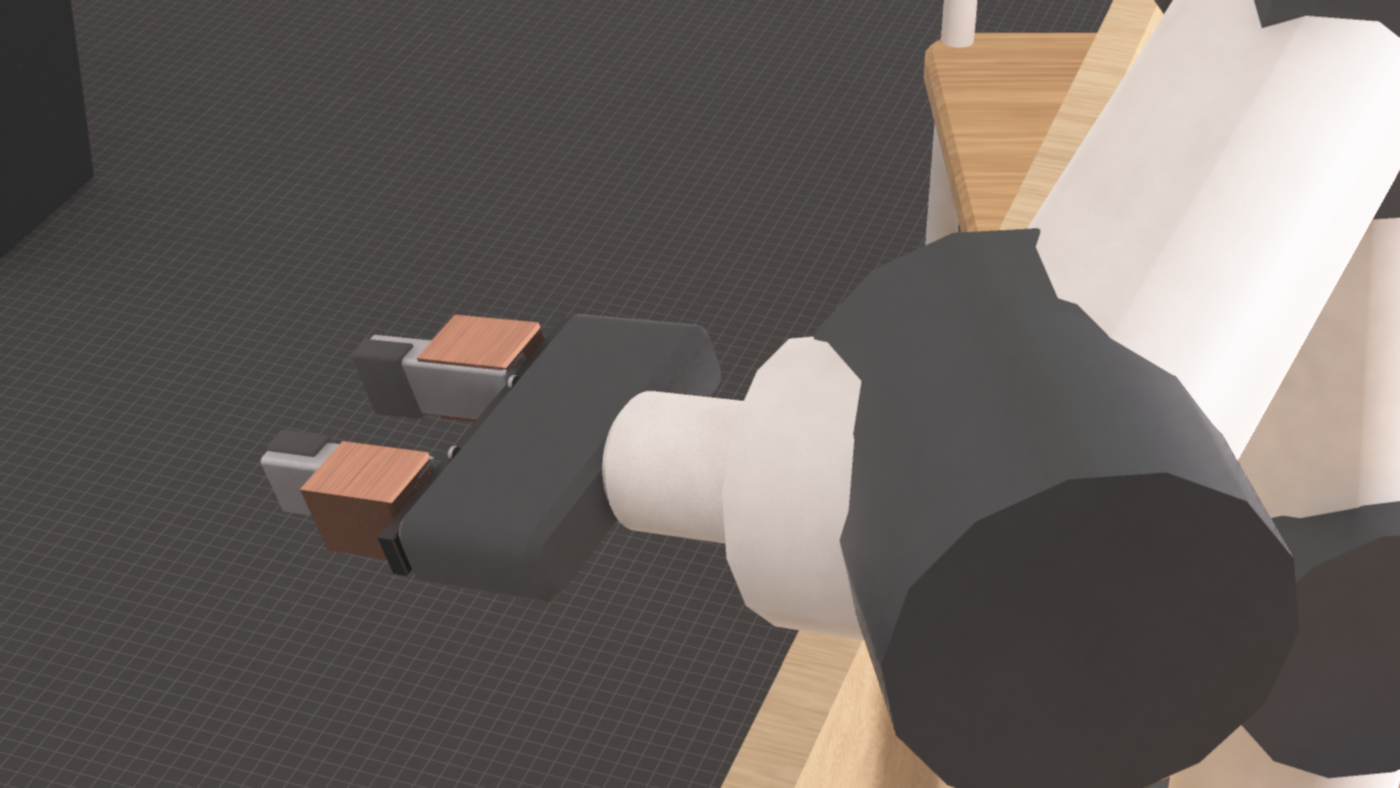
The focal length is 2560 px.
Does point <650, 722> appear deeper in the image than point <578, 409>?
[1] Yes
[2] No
[1]

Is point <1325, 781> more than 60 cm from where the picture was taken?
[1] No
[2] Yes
[2]

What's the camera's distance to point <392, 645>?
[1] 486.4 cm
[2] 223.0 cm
[2]

